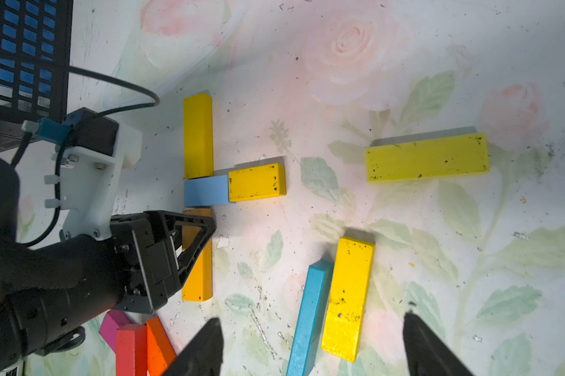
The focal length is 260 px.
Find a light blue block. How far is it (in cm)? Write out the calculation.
Pixel: (205, 191)
Edges: (204, 177), (208, 206)
Span in the image = √((208 - 204)² + (206 - 177)²) = 29 px
Actual span ≈ 3.0 cm
Depth = focal length × actual span / span in the image = 260 × 3.0 / 29 = 26.9 cm
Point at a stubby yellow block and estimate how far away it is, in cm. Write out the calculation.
Pixel: (353, 261)
Edges: (329, 296), (365, 302)
Span in the image = √((365 - 329)² + (302 - 296)²) = 36 px
Actual span ≈ 3.0 cm
Depth = focal length × actual span / span in the image = 260 × 3.0 / 36 = 21.7 cm
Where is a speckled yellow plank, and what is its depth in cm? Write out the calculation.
Pixel: (254, 183)
Edges: (228, 187), (285, 178)
Span in the image = √((285 - 228)² + (187 - 178)²) = 58 px
Actual span ≈ 6.1 cm
Depth = focal length × actual span / span in the image = 260 × 6.1 / 58 = 27.3 cm
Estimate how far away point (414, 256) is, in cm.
21.8
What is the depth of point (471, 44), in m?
0.22
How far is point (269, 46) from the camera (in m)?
0.29
